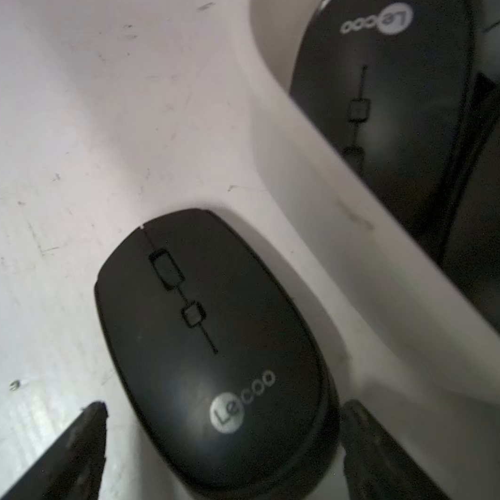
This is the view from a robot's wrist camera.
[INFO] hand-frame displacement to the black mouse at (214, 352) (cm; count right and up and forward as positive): [0, 2, 1]
